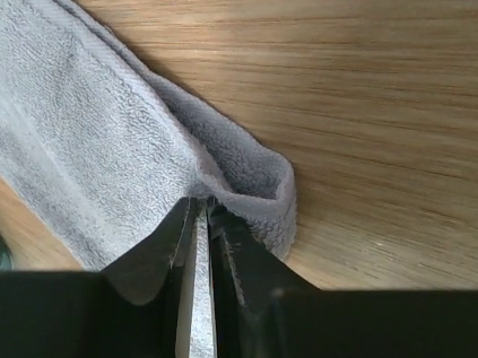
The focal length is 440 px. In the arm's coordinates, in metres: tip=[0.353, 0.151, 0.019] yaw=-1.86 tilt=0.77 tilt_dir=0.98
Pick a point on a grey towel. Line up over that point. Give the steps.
Grey towel: pixel (96, 139)
Where the gripper would land: (217, 194)
Gap right in the picture: about -0.054 m
Gap up in the picture: about 0.002 m
Picture right, in the arm's axes = (cos(yaw), sin(yaw)) = (cos(-1.86), sin(-1.86)) = (-0.285, -0.958)
Picture up, in the arm's axes = (-sin(yaw), cos(yaw)) = (0.958, -0.285)
Move = gap right * picture right + gap up * picture up = -0.054 * (-0.285, -0.958) + 0.002 * (0.958, -0.285) = (0.017, 0.051) m
Target = tip + move = (0.353, 0.151) + (0.017, 0.051) = (0.370, 0.202) m
Length of the move = sqrt(0.017^2 + 0.051^2) = 0.054 m
Lined up before moving (within 0.02 m)? 0.054 >= 0.02, so no
